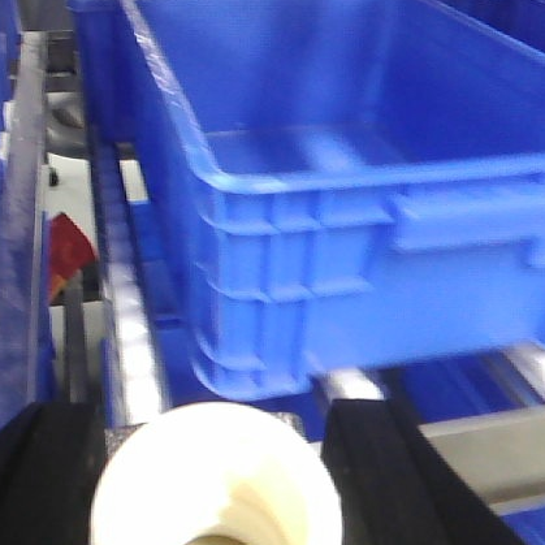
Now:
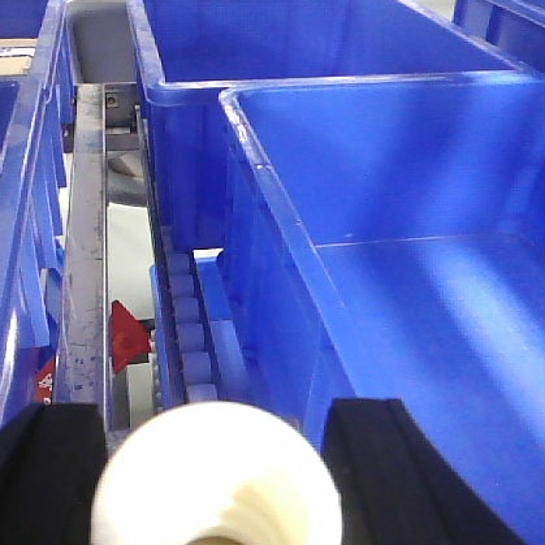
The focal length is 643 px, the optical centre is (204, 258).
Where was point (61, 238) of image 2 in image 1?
[0, 136]
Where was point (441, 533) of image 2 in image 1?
on the gripper
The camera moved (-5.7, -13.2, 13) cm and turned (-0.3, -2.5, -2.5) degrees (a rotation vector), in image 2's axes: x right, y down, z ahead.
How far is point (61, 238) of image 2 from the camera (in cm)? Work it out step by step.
Same point in image 1: (0, 136)
Lens distortion: small
Without the rotation = (0, 136) rotated by (0.3, 2.5, 2.5) degrees = (36, 126)
Shift in y = 126 − 238 = -112 px
Pixels from centre = 126 − 258 = -132 px
Depth = (focal length × move down − pixels from centre × move ahead) ÷ shift = (643 × (-13.2) − (-132) × 13) ÷ (-112) = (-8487.6 − (-1716)) ÷ (-112) = -6771.6 ÷ (-112) = 60.5 cm
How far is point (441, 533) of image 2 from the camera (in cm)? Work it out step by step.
Same point in image 1: it moves with the camera, so can't triangulate
Estimated depth ≈ 7.9 cm
